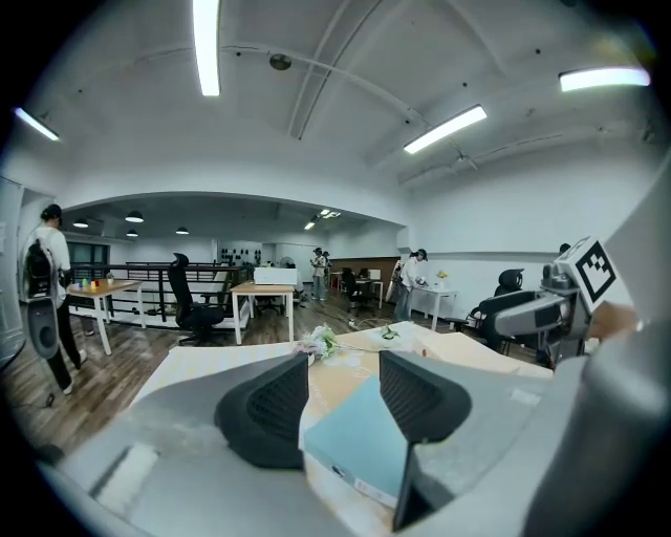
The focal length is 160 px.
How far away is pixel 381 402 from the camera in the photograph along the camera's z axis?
0.270 metres

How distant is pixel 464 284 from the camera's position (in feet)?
8.215

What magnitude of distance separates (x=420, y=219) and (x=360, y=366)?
3599 millimetres

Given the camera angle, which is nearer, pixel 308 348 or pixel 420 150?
pixel 308 348

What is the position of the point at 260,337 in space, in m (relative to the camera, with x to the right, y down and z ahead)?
(-1.144, 0.909, 2.038)

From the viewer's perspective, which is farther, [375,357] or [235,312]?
[235,312]

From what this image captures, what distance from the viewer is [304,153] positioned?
2368 millimetres

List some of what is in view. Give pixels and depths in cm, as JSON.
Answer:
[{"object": "white ceiling", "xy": [346, 135], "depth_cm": 229.5}]

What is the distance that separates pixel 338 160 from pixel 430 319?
3.720 metres

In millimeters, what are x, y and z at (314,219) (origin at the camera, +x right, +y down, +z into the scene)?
(-925, -1879, 5309)

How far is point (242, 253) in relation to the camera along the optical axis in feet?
17.113

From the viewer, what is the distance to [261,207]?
485.1cm

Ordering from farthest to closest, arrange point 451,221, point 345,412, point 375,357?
1. point 451,221
2. point 375,357
3. point 345,412

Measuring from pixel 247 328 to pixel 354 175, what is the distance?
3.359 m

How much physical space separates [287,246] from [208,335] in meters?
4.045

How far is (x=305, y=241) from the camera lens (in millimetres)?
5621

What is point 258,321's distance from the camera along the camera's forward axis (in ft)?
8.589

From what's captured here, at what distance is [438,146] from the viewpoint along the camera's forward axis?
6.747 ft
